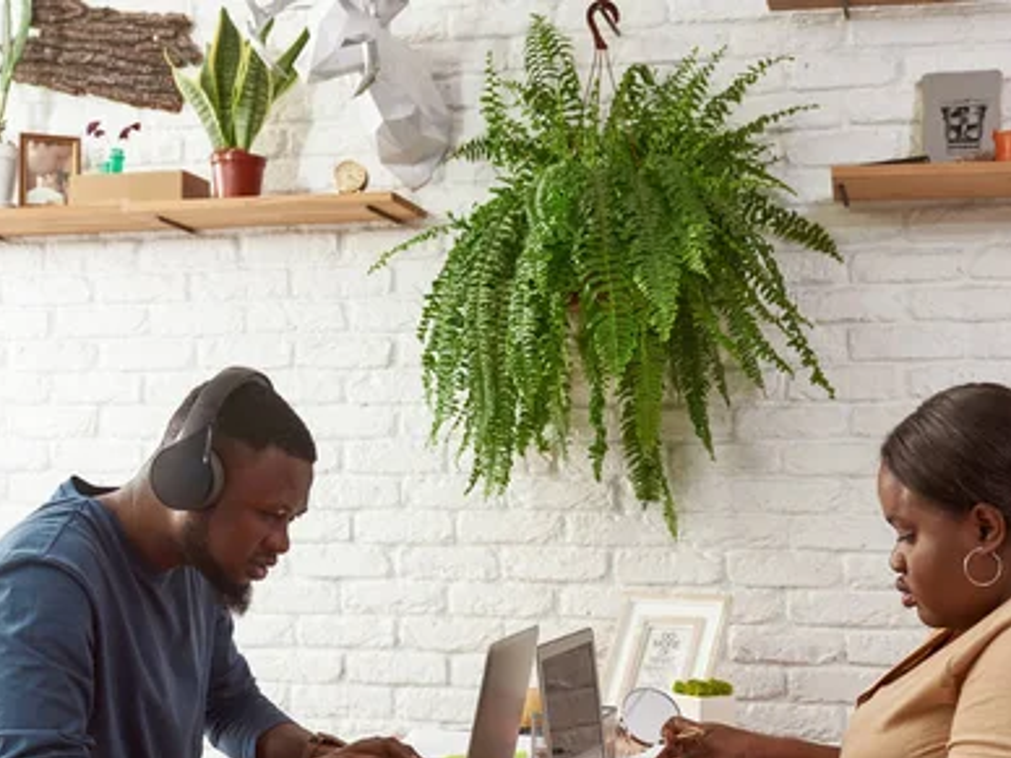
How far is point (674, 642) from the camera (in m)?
2.781
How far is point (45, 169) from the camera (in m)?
3.162
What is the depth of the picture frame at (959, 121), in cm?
272.7
